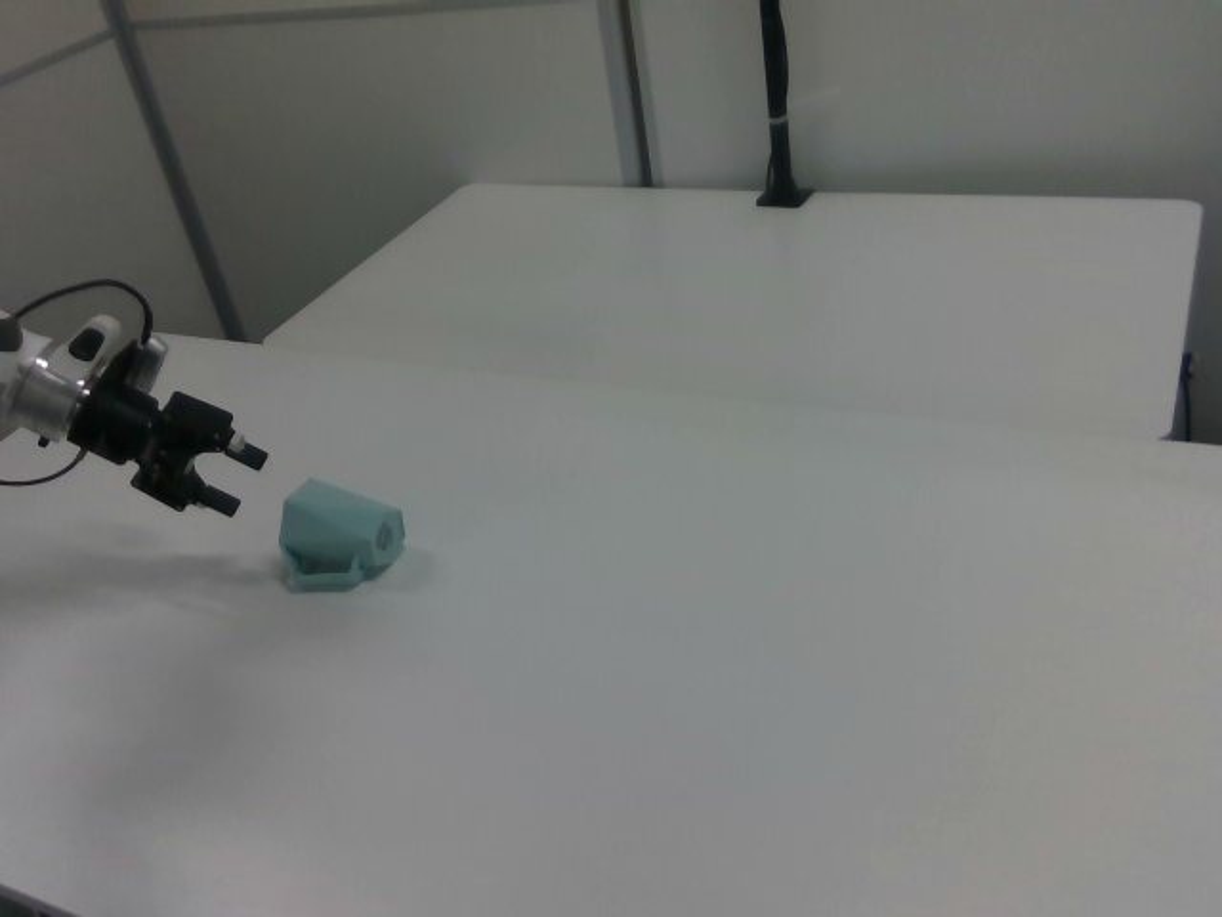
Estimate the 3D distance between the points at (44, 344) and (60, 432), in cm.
8.5
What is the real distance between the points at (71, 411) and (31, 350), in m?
0.07
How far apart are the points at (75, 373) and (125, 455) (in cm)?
9.0
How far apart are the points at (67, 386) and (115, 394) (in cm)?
4.3
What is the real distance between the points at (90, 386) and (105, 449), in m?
0.06
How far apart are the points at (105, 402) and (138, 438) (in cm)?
4.7
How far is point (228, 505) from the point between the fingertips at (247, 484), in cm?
4.4
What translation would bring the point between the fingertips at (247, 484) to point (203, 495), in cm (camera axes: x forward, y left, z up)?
1.7, 5.0, -1.2
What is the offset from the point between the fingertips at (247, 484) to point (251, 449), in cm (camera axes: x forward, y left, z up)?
-4.0, -1.6, 3.5
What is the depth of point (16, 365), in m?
1.02
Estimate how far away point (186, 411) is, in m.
1.11
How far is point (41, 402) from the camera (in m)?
1.08
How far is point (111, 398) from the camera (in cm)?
110.9
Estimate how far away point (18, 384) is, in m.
1.07
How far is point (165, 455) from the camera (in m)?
1.14
